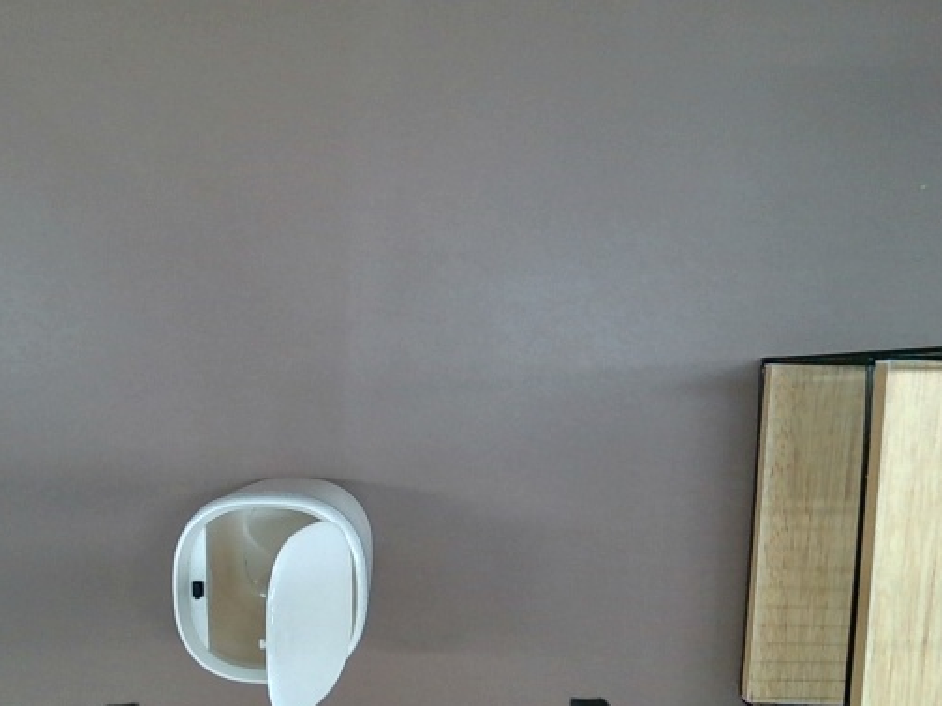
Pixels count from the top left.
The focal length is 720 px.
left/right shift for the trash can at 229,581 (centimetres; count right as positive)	-12.2
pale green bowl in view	no
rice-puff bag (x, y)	no rice-puff bag in this image
